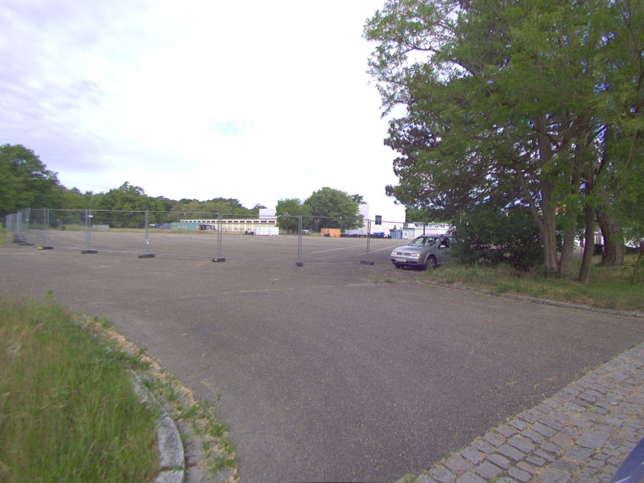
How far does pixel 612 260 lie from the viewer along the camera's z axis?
18.0 m

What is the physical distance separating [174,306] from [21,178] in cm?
9029

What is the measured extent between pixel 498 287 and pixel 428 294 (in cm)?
222

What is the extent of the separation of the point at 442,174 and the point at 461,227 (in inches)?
96.2

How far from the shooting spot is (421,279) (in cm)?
1300

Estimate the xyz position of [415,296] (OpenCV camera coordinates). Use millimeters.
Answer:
(2210, 1241, 9361)

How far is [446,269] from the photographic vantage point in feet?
42.8

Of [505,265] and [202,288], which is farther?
[505,265]

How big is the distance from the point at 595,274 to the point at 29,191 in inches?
3624

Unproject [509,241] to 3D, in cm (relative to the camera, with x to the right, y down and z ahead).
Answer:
(664, 0, 1385)

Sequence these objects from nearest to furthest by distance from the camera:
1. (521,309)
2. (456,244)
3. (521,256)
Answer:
(521,309)
(521,256)
(456,244)

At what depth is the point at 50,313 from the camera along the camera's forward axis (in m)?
5.78

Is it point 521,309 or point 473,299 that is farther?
point 473,299

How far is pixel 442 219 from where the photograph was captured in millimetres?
21571

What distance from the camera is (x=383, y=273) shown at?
14225 mm

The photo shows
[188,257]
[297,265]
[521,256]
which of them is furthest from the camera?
[188,257]

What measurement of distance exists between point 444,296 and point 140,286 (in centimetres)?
722

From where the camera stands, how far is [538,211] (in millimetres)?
13436

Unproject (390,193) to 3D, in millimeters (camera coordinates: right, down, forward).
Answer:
(3583, -2433, 20765)

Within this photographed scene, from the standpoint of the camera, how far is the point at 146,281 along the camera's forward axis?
1045 cm

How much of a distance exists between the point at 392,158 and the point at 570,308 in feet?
44.9

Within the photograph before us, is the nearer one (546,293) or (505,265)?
(546,293)

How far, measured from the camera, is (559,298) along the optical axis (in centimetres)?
924
